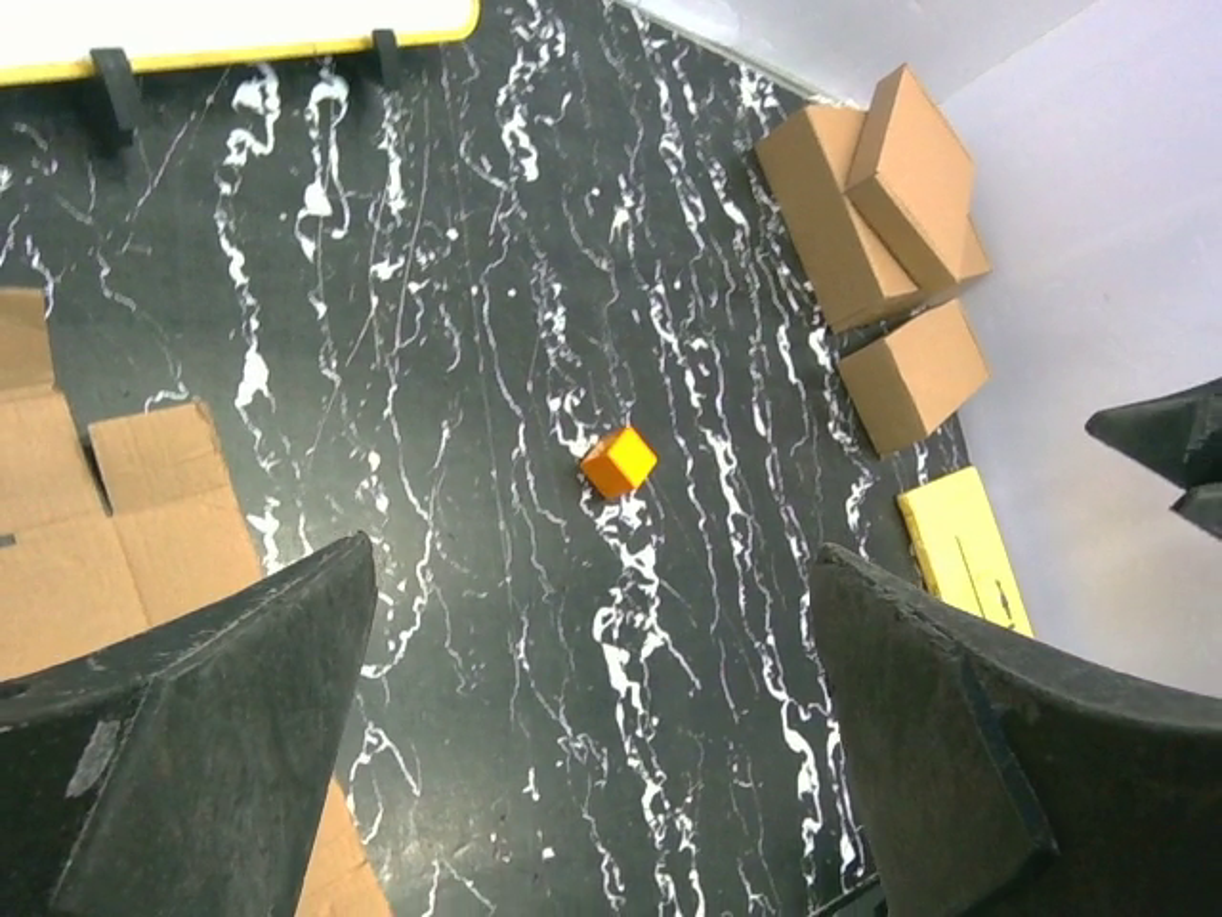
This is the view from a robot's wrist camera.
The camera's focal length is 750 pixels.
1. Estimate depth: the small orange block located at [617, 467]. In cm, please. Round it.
44 centimetres.
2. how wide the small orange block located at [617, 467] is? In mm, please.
40 millimetres.
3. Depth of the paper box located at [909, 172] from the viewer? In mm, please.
656 millimetres.
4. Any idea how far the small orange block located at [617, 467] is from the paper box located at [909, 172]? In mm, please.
428 millimetres.
